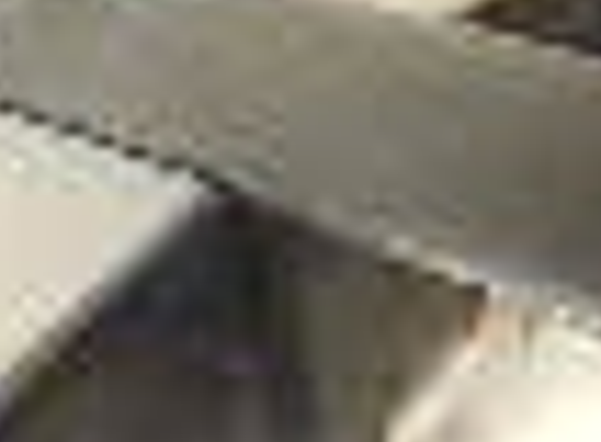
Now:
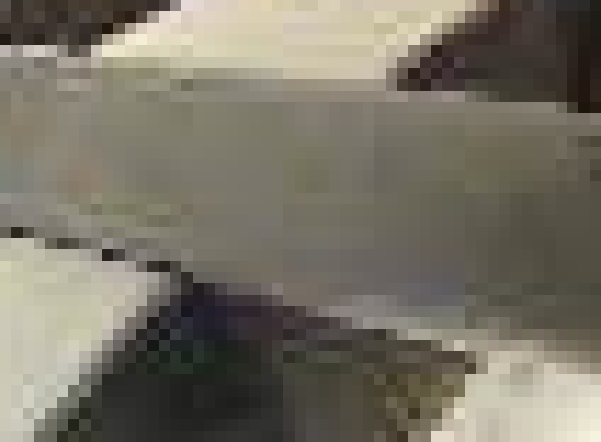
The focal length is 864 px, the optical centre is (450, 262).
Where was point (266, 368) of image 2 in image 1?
[288, 299]
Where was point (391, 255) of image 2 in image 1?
[446, 189]
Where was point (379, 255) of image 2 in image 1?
[434, 187]
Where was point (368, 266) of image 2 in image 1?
[421, 197]
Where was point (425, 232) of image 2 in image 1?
[484, 170]
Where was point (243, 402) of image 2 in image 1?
[254, 335]
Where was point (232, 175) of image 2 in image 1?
[291, 94]
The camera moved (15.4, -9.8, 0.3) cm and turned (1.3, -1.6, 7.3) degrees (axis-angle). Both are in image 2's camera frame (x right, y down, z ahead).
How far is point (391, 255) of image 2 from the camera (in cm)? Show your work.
In image 1: (446, 189)
Lens distortion: small
With the camera's turn undone = (446, 189) rotated by (-1.3, 1.6, -7.3) degrees = (462, 208)
Disparity in x = 462 − 391 = 71 px
Pixels from centre = 462 − 450 = 12 px
Depth = (focal length × move right − pixels from centre × move ahead) ÷ disparity = (864 × 15.4 − 12 × 0.3) ÷ 71 = (13305.6 − 3.6) ÷ 71 = 13302 ÷ 71 = 187.4 cm
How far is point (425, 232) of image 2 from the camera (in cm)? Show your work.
In image 1: (484, 170)
Lens distortion: small
With the camera's turn undone = (484, 170) rotated by (-1.3, 1.6, -7.3) degrees = (497, 185)
Disparity in x = 497 − 425 = 72 px
Pixels from centre = 497 − 450 = 47 px
Depth = (focal length × move right − pixels from centre × move ahead) ÷ disparity = (864 × 15.4 − 47 × 0.3) ÷ 72 = (13305.6 − 14.1) ÷ 72 = 13291.5 ÷ 72 = 184.6 cm
